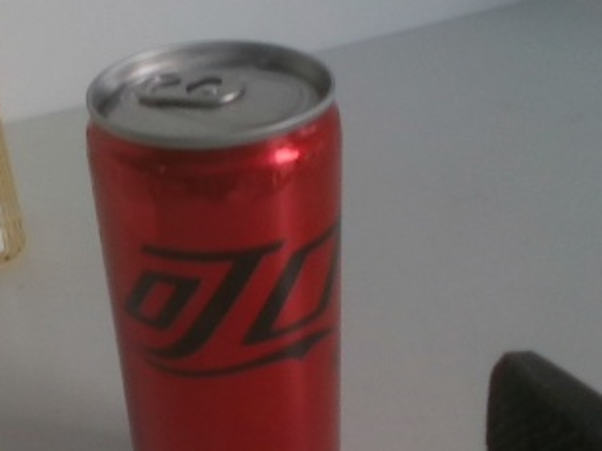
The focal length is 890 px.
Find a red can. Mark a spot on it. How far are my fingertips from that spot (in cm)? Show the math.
Where the fingertips would meet: at (232, 420), depth ≈ 11.9 cm
Red can: at (214, 134), depth ≈ 17.3 cm
Forward = object depth - fingertip depth = 17.3 - 11.9 = 5.4 cm
Right of the fingertips ≈ -0.2 cm
Down from the fingertips ≈ -4.3 cm
Straight-line distance = √(forward² + right² + down²) = √(5.4² + (-0.2)² + (-4.3)²) = 6.9 cm
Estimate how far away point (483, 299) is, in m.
0.354
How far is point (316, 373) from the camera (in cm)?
21.0
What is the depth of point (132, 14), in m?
0.537
